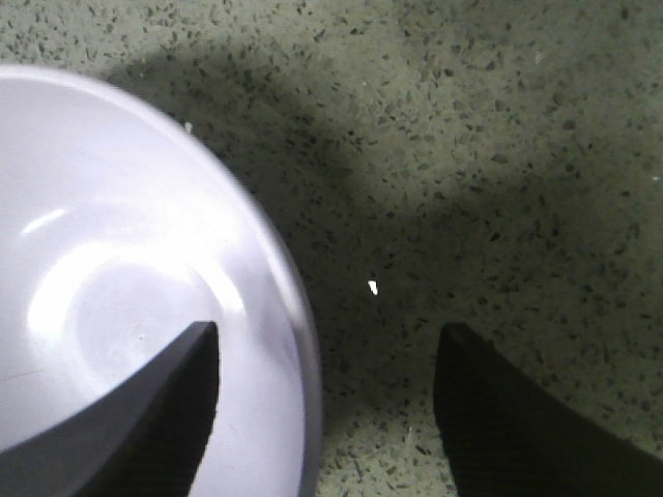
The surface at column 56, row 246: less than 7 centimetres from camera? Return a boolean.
false
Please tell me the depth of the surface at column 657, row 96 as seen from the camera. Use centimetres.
12.6 centimetres
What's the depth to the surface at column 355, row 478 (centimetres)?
14.8 centimetres
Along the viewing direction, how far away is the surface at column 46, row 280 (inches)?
5.7 inches
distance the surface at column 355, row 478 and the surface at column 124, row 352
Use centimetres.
7.5 centimetres
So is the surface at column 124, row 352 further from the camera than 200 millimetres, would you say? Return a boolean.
false
